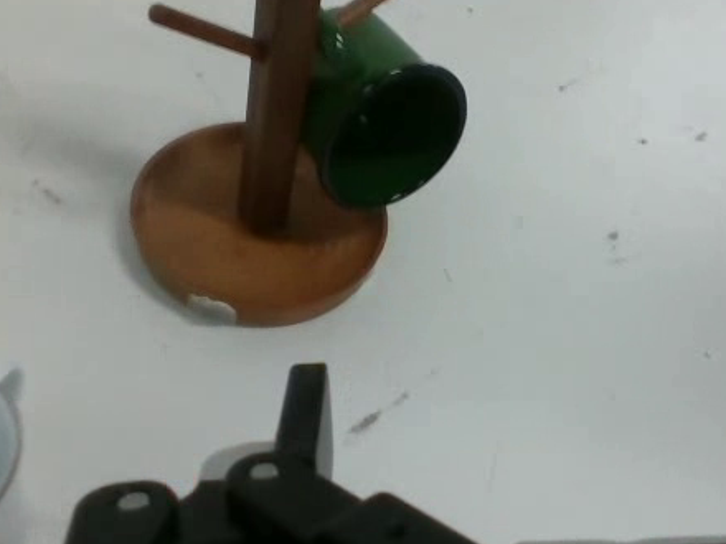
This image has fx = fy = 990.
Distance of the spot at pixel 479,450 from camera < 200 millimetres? Nope
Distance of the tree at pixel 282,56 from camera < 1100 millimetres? Yep
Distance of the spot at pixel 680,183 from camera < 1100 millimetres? Yep
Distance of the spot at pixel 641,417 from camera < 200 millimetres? Nope
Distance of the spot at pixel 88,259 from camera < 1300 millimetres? Yep
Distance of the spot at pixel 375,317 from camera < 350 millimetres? Nope
